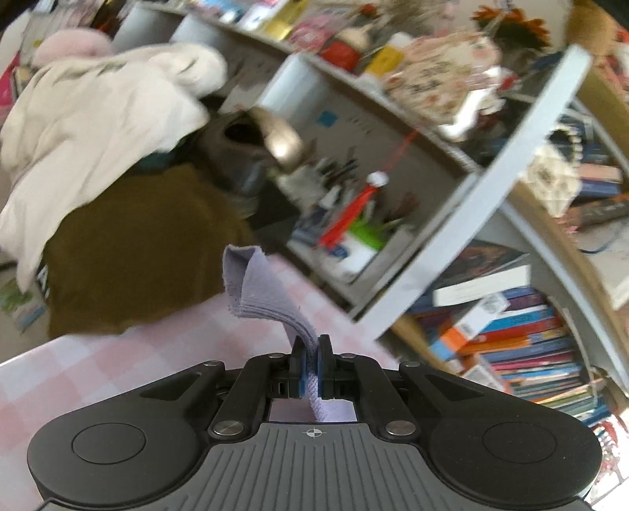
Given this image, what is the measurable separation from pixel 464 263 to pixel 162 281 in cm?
41.6

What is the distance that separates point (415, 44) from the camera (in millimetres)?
328

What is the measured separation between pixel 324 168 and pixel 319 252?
0.204 metres

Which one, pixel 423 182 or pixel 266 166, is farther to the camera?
pixel 423 182

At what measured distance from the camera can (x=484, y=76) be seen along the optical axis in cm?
27.7

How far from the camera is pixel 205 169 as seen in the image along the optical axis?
314 mm

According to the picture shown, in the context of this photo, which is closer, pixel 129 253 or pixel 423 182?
pixel 129 253

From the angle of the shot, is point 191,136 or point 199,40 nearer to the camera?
point 191,136

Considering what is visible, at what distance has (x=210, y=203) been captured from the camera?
0.278m

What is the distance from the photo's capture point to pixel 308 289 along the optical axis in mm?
431

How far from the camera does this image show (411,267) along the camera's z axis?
15.42 inches

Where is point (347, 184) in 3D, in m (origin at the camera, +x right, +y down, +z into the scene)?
(0.063, -0.173, 0.560)

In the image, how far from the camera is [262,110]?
1.345 ft

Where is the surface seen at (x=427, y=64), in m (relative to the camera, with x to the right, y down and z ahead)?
(0.157, -0.292, 0.317)

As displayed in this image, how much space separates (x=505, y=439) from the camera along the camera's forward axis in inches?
1.90

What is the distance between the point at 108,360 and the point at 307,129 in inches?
26.39

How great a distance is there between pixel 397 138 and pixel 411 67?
0.969 feet

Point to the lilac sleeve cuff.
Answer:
[259, 286]
